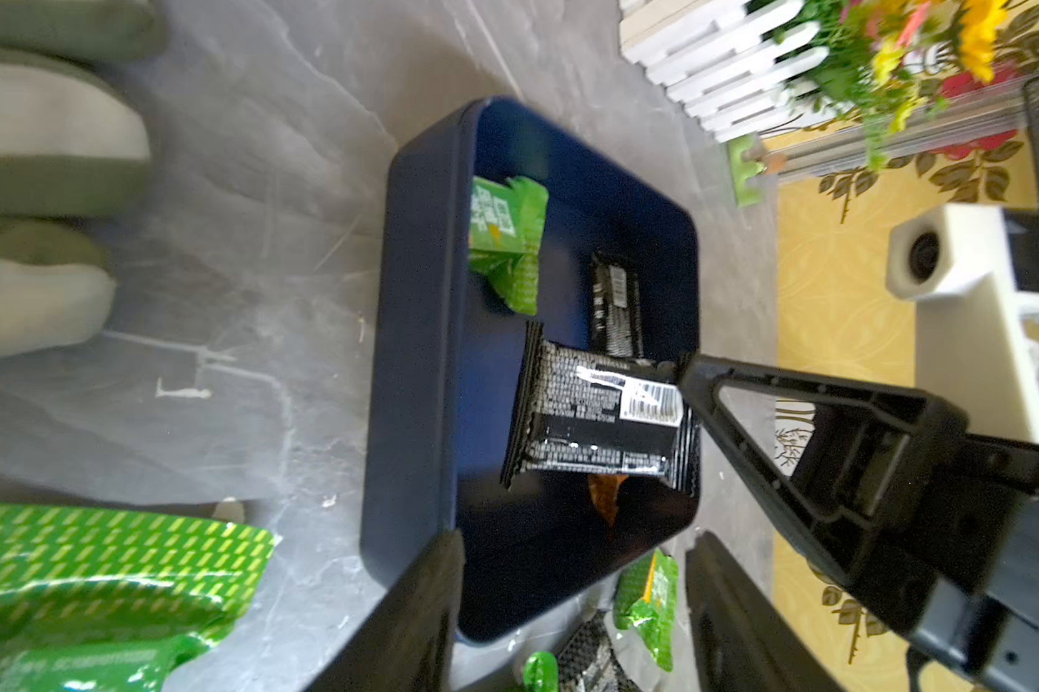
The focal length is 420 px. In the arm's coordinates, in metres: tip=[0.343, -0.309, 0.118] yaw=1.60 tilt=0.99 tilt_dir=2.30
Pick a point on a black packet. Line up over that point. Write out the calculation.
Black packet: at (596, 409)
Where the gripper would land: (405, 491)
Offset right in the picture ≈ 0.070 m
Offset up in the picture ≈ 0.022 m
Picture right, in the arm's axes = (cos(yaw), sin(yaw)) = (cos(1.60), sin(1.60)) = (-0.029, 1.000)
Picture up, in the arm's axes = (-sin(yaw), cos(yaw)) = (-1.000, -0.029)
Move = offset right × picture right + offset up × picture up = 0.070 × (-0.029, 1.000) + 0.022 × (-1.000, -0.029) = (-0.024, 0.069) m
New position = tip + move = (0.343, -0.309) + (-0.024, 0.069) = (0.319, -0.240) m
Distance to move = √((-0.024)² + 0.069²) = 0.073 m
Lined up to begin with (within 0.02 m)? 0.073 ≥ 0.02, so no
